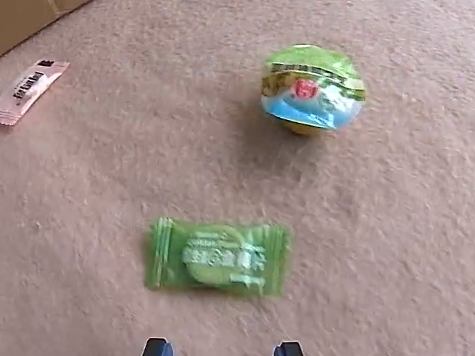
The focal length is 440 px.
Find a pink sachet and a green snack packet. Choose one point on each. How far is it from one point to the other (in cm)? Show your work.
Pink sachet: at (38, 77), depth ≈ 19.7 cm
Green snack packet: at (228, 257), depth ≈ 14.5 cm
Gap in the image plane ≈ 12.9 cm
Depth gap = 19.7 − 14.5 = 5.2 cm
Distance = √(gap in the image plane² + depth gap²) = √(12.9² + 5.2²) = 13.9 cm
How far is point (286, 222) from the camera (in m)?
0.149
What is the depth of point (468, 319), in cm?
12.6
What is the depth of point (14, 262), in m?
0.156
